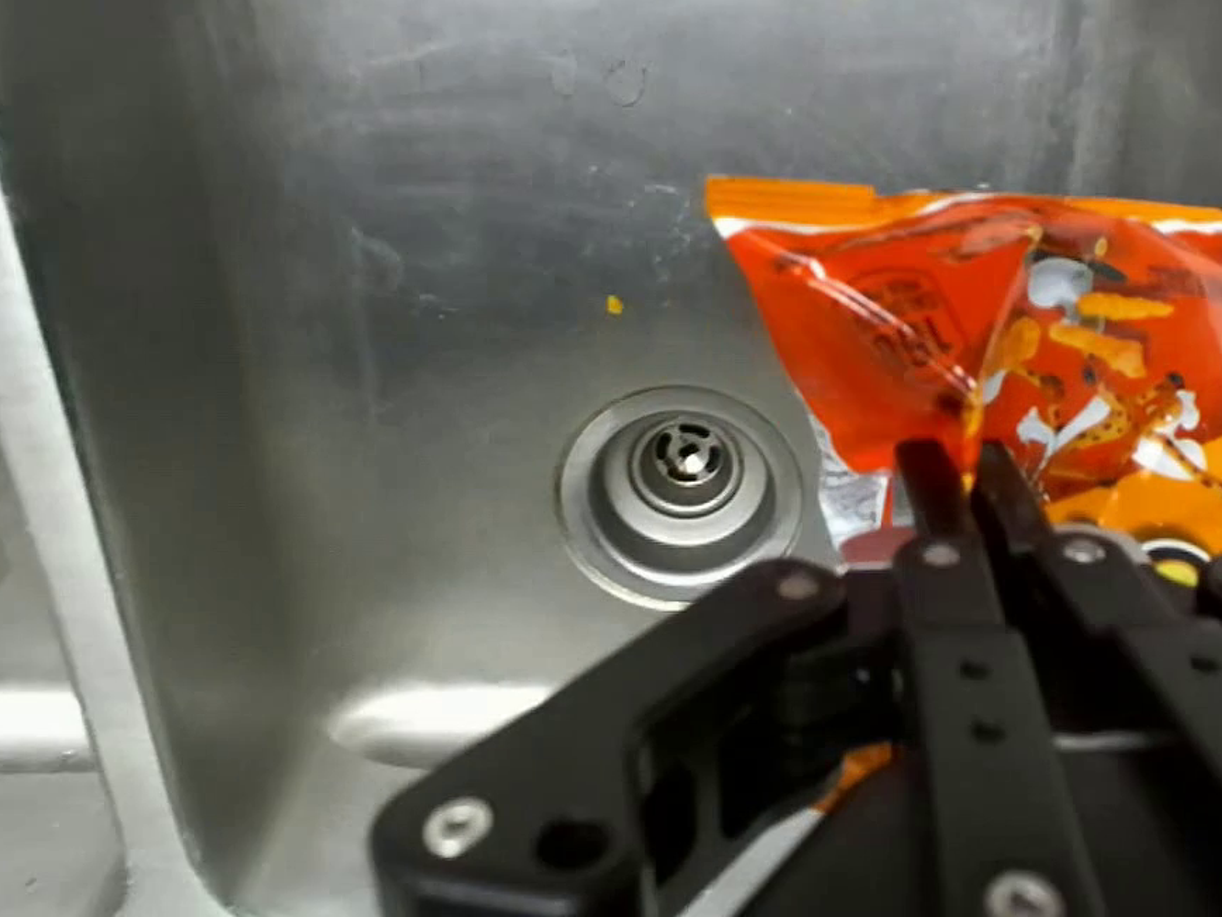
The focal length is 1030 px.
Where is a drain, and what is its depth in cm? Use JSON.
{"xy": [679, 478], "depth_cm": 47.6}
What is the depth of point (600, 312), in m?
0.436
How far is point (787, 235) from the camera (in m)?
0.168
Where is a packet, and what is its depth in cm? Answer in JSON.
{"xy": [1017, 320], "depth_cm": 16.9}
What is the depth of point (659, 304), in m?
0.435
